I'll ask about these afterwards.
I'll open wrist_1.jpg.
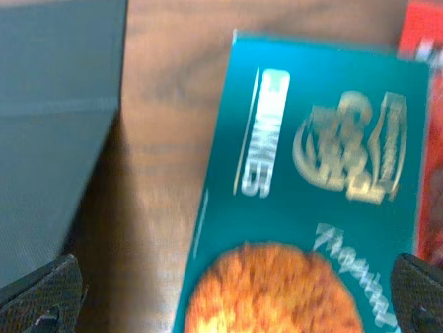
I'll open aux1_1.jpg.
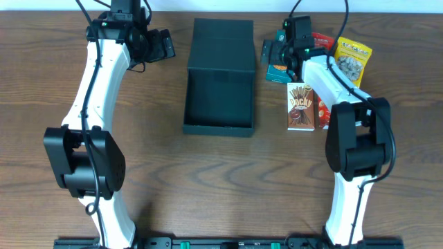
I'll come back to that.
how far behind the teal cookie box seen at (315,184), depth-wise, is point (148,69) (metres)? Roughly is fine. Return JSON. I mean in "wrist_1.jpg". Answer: {"result_m": 0.07}
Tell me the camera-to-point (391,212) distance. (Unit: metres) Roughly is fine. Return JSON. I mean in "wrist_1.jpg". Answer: {"result_m": 0.11}
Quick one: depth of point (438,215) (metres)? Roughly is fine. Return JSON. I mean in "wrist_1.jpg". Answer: {"result_m": 0.12}
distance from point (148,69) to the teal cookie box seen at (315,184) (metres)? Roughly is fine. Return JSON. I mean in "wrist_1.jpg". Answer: {"result_m": 0.12}
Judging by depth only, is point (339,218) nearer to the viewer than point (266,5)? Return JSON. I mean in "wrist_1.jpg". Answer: {"result": true}
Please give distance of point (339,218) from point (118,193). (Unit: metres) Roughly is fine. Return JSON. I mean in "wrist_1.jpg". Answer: {"result_m": 0.12}
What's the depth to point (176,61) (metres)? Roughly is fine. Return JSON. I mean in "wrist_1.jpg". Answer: {"result_m": 0.18}
